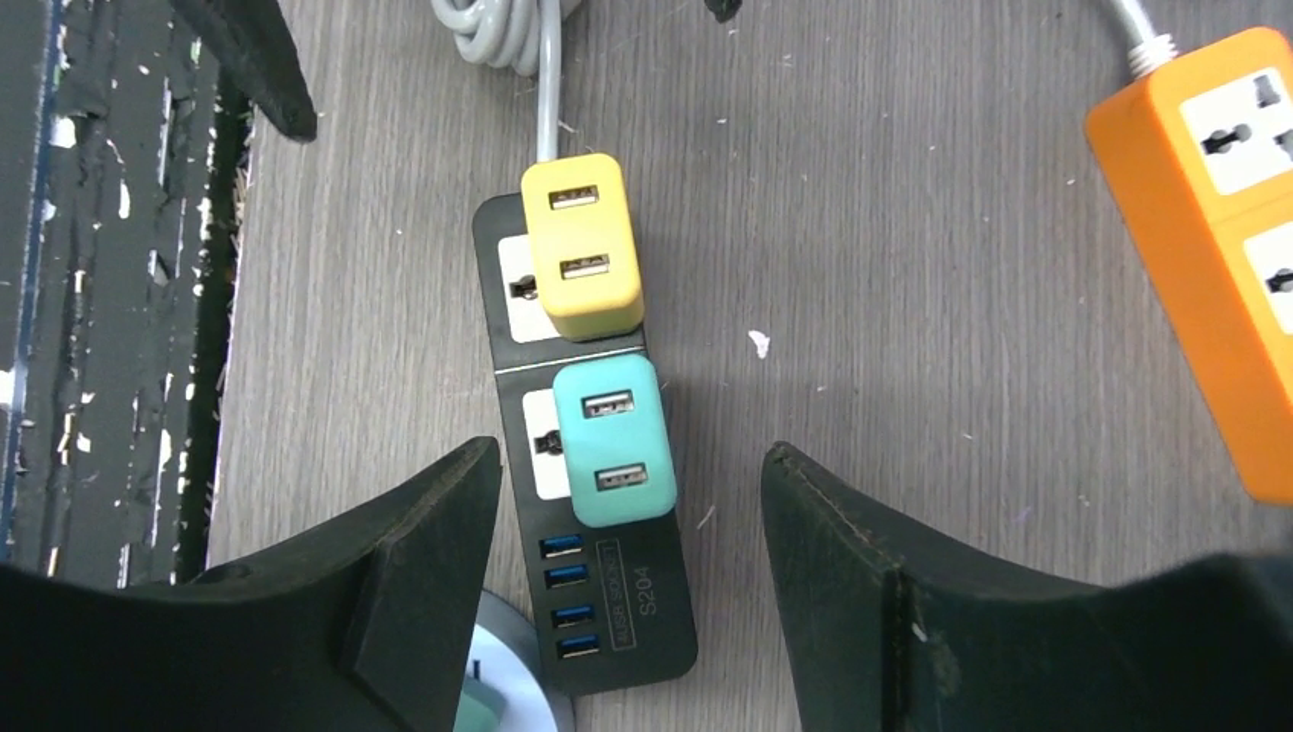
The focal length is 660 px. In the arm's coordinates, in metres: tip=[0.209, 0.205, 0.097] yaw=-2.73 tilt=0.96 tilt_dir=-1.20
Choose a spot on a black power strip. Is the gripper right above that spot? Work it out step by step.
Black power strip: pixel (607, 572)
Spot straight below the gripper: (623, 452)
Gap right in the picture ~ -0.003 m
Gap up in the picture ~ -0.038 m
Picture right, in the arm's axes = (cos(yaw), sin(yaw)) = (cos(-2.73), sin(-2.73)) = (-0.916, -0.400)
Picture up, in the arm's axes = (-sin(yaw), cos(yaw)) = (0.400, -0.916)
Move = gap right * picture right + gap up * picture up = -0.003 * (-0.916, -0.400) + (-0.038) * (0.400, -0.916) = (-0.012, 0.036) m
New position = tip + move = (0.209, 0.205) + (-0.012, 0.036) = (0.197, 0.241) m
Length of the move = sqrt((-0.012)**2 + 0.036**2) = 0.038 m
Lined up (within 0.02 m)? 0.038 >= 0.02, so no
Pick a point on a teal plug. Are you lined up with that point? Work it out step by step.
Teal plug: pixel (604, 388)
Spot straight below the gripper: (623, 452)
Gap right in the picture ~ -0.005 m
Gap up in the picture ~ 0.015 m
Picture right, in the arm's axes = (cos(yaw), sin(yaw)) = (cos(-2.73), sin(-2.73)) = (-0.916, -0.400)
Picture up, in the arm's axes = (-sin(yaw), cos(yaw)) = (0.400, -0.916)
Move = gap right * picture right + gap up * picture up = -0.005 * (-0.916, -0.400) + 0.015 * (0.400, -0.916) = (0.011, -0.012) m
New position = tip + move = (0.209, 0.205) + (0.011, -0.012) = (0.220, 0.193) m
Length of the move = sqrt(0.011**2 + (-0.012)**2) = 0.016 m
Lined up (within 0.02 m)? 0.016 < 0.02, so yes
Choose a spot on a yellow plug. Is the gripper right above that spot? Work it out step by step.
Yellow plug: pixel (572, 186)
Spot straight below the gripper: (623, 452)
Gap right in the picture ~ -0.013 m
Gap up in the picture ~ 0.065 m
Picture right, in the arm's axes = (cos(yaw), sin(yaw)) = (cos(-2.73), sin(-2.73)) = (-0.916, -0.400)
Picture up, in the arm's axes = (-sin(yaw), cos(yaw)) = (0.400, -0.916)
Move = gap right * picture right + gap up * picture up = -0.013 * (-0.916, -0.400) + 0.065 * (0.400, -0.916) = (0.038, -0.054) m
New position = tip + move = (0.209, 0.205) + (0.038, -0.054) = (0.247, 0.151) m
Length of the move = sqrt(0.038**2 + (-0.054)**2) = 0.066 m
Lined up (within 0.02 m)? 0.066 >= 0.02, so no
